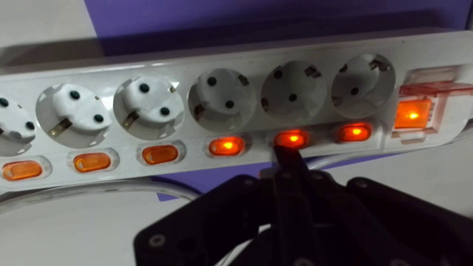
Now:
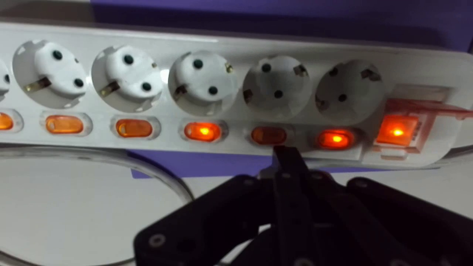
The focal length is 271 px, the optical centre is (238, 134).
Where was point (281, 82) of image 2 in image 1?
[294, 85]
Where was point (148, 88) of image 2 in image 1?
[167, 113]
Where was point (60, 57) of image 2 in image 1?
[77, 97]
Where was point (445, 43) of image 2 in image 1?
[443, 23]
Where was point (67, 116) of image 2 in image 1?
[93, 153]
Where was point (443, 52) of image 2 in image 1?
[447, 33]
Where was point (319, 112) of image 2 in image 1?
[336, 109]
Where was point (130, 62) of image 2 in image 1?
[146, 90]
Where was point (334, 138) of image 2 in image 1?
[353, 131]
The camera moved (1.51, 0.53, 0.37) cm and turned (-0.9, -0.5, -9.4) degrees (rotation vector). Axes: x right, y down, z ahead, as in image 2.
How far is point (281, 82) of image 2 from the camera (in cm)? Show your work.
Match in image 1: (294, 85)
Lens distortion: small
Corrected for the turn = (294, 85) rotated by (0.9, 0.5, 9.4) degrees = (304, 91)
Parallax in x = 304 - 281 = 23 px
Pixels from centre = 304 - 238 = 66 px
Depth = (focal length * move right - pixels from centre * move ahead) / parallax = (271 * 1.51 - 66 * 0.37) / 23 = (409.21 - 24.42) / 23 = 384.79 / 23 = 16.7 cm
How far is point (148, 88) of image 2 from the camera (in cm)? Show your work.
Match in image 1: (167, 113)
Lens distortion: small
Corrected for the turn = (167, 113) rotated by (0.9, 0.5, 9.4) degrees = (174, 98)
Parallax in x = 174 - 148 = 26 px
Pixels from centre = 174 - 238 = -64 px
Depth = (focal length * move right - pixels from centre * move ahead) / parallax = (271 * 1.51 - (-64) * 0.37) / 26 = (409.21 - (-23.68)) / 26 = 432.89 / 26 = 16.6 cm
